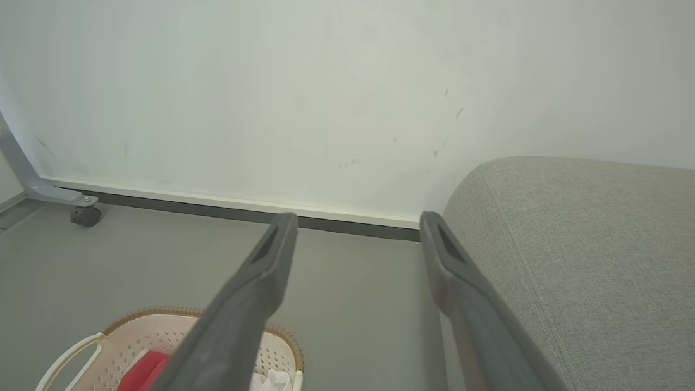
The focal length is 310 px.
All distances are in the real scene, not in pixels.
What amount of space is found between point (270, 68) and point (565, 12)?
0.528m

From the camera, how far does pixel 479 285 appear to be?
0.075 m

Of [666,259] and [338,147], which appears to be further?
[338,147]

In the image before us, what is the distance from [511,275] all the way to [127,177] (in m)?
0.930

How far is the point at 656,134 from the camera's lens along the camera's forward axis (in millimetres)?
539

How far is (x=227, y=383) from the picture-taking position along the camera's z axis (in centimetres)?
6.0

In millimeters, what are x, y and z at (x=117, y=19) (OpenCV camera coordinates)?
(-453, -348, 638)

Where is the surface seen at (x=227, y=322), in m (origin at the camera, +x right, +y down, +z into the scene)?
(-0.027, 0.028, 0.069)

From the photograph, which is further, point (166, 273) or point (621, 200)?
point (166, 273)

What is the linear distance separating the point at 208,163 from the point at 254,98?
214 mm

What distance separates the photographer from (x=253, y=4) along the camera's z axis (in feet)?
1.894

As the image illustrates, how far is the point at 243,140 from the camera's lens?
0.720 m

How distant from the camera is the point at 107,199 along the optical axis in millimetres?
888

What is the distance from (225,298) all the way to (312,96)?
608mm

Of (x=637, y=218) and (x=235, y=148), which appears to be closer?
(x=637, y=218)

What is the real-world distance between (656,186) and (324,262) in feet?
1.954

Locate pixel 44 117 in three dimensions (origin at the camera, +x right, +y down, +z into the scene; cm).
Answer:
(-75.3, -19.3, 79.4)

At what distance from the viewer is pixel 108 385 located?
0.411 metres

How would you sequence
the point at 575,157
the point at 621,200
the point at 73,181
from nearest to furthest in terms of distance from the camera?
the point at 621,200 → the point at 575,157 → the point at 73,181

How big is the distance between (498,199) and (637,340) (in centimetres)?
21.4

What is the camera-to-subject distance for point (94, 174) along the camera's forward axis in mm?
860

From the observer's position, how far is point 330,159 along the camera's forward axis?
70.1 centimetres

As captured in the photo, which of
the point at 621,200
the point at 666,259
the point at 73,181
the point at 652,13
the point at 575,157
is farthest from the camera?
the point at 73,181
